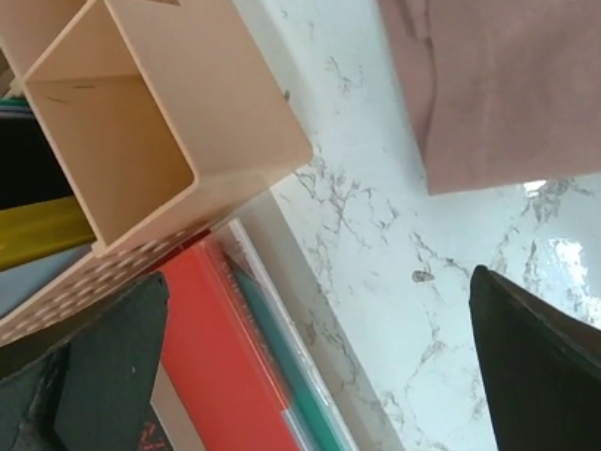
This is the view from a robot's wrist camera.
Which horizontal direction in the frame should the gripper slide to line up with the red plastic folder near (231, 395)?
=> left
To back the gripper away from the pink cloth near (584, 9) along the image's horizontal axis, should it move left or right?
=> left
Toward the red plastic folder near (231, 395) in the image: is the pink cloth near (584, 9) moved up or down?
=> down
